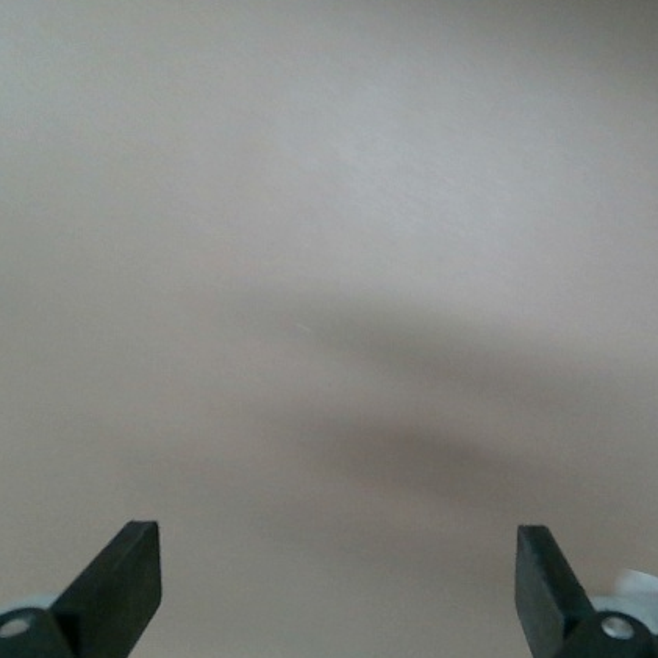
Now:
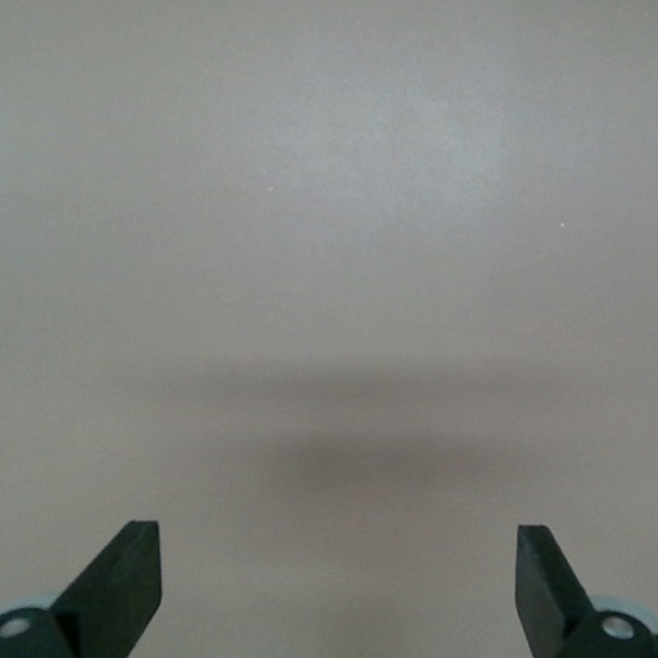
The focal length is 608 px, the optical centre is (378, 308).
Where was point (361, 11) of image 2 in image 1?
[116, 26]
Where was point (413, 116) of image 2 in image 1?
[151, 163]
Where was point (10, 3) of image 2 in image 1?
out of view
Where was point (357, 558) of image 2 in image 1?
hidden
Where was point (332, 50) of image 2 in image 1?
[75, 64]
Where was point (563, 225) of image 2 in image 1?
[298, 334]
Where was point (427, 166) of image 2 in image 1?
[156, 225]
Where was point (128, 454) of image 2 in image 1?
out of view
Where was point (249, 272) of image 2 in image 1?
out of view
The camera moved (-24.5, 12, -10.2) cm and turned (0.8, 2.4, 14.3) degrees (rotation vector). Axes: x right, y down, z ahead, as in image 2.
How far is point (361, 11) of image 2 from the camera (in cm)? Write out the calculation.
In image 1: (116, 26)
Lens distortion: small
Without the rotation = (116, 26) rotated by (-0.8, -2.4, -14.3) degrees = (25, 108)
Parallax in x = 25 − 361 = -336 px
Pixels from centre = 25 − 378 = -353 px
Depth = (focal length × move right − pixels from centre × move ahead) / parallax = (608 × (-24.5) − (-353) × (-10.2)) / (-336) = (-14896 − 3600.6) / (-336) = -18496.6 / (-336) = 55.0 cm
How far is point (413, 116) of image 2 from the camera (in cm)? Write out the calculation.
In image 1: (151, 163)
Lens distortion: small
Without the rotation = (151, 163) rotated by (-0.8, -2.4, -14.3) degrees = (94, 234)
Parallax in x = 94 − 413 = -319 px
Pixels from centre = 94 − 378 = -284 px
Depth = (focal length × move right − pixels from centre × move ahead) / parallax = (608 × (-24.5) − (-284) × (-10.2)) / (-319) = (-14896 − 2896.8) / (-319) = -17792.8 / (-319) = 55.8 cm
